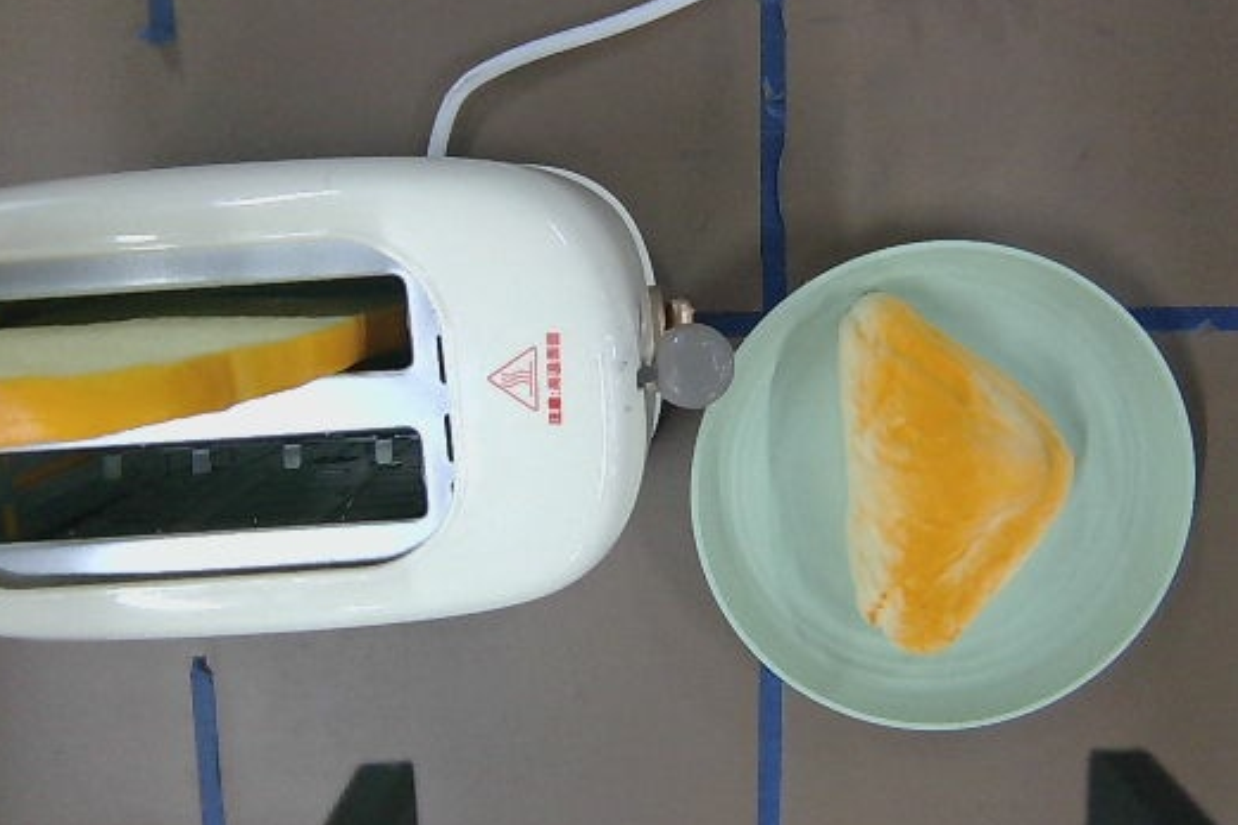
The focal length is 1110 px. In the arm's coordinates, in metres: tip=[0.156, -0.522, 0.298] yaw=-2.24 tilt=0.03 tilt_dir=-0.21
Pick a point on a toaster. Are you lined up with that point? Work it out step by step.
Toaster: at (450, 476)
Spot straight below the gripper: (706, 472)
Gap right in the picture ~ -0.072 m
Gap up in the picture ~ 0.022 m
Picture right, in the arm's axes = (cos(yaw), sin(yaw)) = (cos(-2.24), sin(-2.24)) = (-0.620, -0.784)
Picture up, in the arm's axes = (-sin(yaw), cos(yaw)) = (0.784, -0.620)
Move = gap right * picture right + gap up * picture up = -0.072 * (-0.620, -0.784) + 0.022 * (0.784, -0.620) = (0.062, 0.043) m
New position = tip + move = (0.156, -0.522) + (0.062, 0.043) = (0.218, -0.479) m
Length of the move = sqrt(0.062**2 + 0.043**2) = 0.075 m
Lined up (within 0.02 m)? 0.075 >= 0.02, so no
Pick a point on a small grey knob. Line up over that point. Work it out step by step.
Small grey knob: at (692, 362)
Spot straight below the gripper: (706, 472)
Gap right in the picture ~ -0.005 m
Gap up in the picture ~ 0.050 m
Picture right, in the arm's axes = (cos(yaw), sin(yaw)) = (cos(-2.24), sin(-2.24)) = (-0.620, -0.784)
Picture up, in the arm's axes = (-sin(yaw), cos(yaw)) = (0.784, -0.620)
Move = gap right * picture right + gap up * picture up = -0.005 * (-0.620, -0.784) + 0.050 * (0.784, -0.620) = (0.042, -0.027) m
New position = tip + move = (0.156, -0.522) + (0.042, -0.027) = (0.198, -0.549) m
Length of the move = sqrt(0.042**2 + (-0.027)**2) = 0.050 m
Lined up before the move (within 0.02 m)? 0.050 >= 0.02, so no
